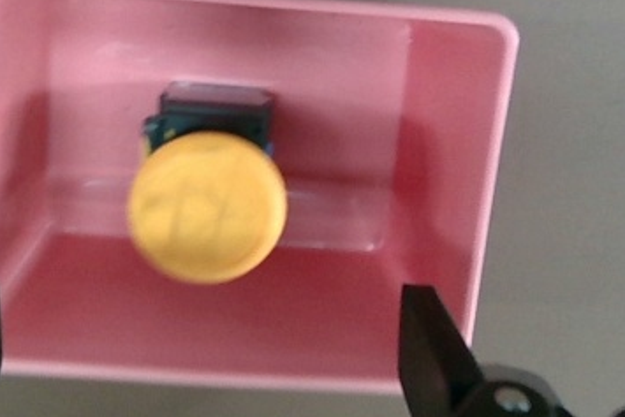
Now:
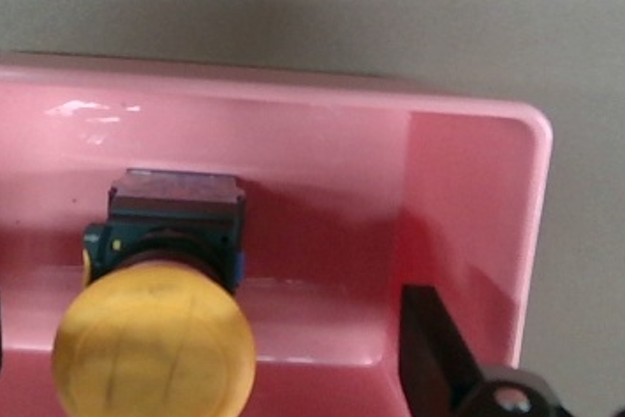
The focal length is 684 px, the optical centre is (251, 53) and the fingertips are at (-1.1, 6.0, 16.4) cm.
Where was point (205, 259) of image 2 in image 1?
[245, 136]
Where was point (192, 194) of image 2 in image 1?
[228, 99]
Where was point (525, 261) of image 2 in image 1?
[494, 145]
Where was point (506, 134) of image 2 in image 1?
[481, 40]
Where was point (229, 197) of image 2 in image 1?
[259, 102]
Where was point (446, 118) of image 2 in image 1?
[432, 27]
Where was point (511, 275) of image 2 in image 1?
[483, 159]
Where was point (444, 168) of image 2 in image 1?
[433, 76]
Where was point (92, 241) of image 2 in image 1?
[151, 130]
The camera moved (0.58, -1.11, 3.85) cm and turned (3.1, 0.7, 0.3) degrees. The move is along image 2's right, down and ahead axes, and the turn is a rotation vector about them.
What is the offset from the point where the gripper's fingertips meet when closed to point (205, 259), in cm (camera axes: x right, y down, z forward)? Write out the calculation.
Match in image 1: (245, 136)
Lens distortion: small
With the camera's turn undone = (245, 136) rotated by (-3.1, -0.7, -0.3) degrees = (237, 174)
Parallax in y = 174 - 259 = -85 px
Pixels from centre = 174 - 53 = 121 px
Depth = (focal length * move down - pixels from centre * move ahead) / parallax = (684 * (-1.11) - 121 * 3.85) / (-85) = (-759.24 - 465.85) / (-85) = -1225.09 / (-85) = 14.4 cm
Right of the camera = (x - centre x) * depth / focal length = (205 - 251) * 14.4 / 684 = -1.0 cm
Down from the camera = (y - centre y) * depth / focal length = (259 - 53) * 14.4 / 684 = 4.3 cm
From the fingertips = (right, down, depth) - fingertips = (-1.0, 4.3, 14.4) - (-1.1, 6.0, 16.4) = (0.1, -1.7, -2.0) cm
If I closed now, would that point be between the fingertips? no
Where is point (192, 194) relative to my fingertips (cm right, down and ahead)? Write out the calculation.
Match in image 1: (228, 99)
Lens distortion: small
With the camera's turn undone = (228, 99) rotated by (-3.1, -0.7, -0.3) degrees = (220, 137)
Parallax in y = 137 - 194 = -57 px
Pixels from centre = 137 - 53 = 84 px
Depth = (focal length * move down - pixels from centre * move ahead) / parallax = (684 * (-1.11) - 84 * 3.85) / (-57) = (-759.24 - 323.4) / (-57) = -1082.64 / (-57) = 19.0 cm
Right of the camera = (x - centre x) * depth / focal length = (192 - 251) * 19.0 / 684 = -1.6 cm
Down from the camera = (y - centre y) * depth / focal length = (194 - 53) * 19.0 / 684 = 3.9 cm
From the fingertips = (right, down, depth) - fingertips = (-1.6, 3.9, 19.0) - (-1.1, 6.0, 16.4) = (-0.5, -2.1, 2.6) cm
If I closed now, would that point be between the fingertips? no
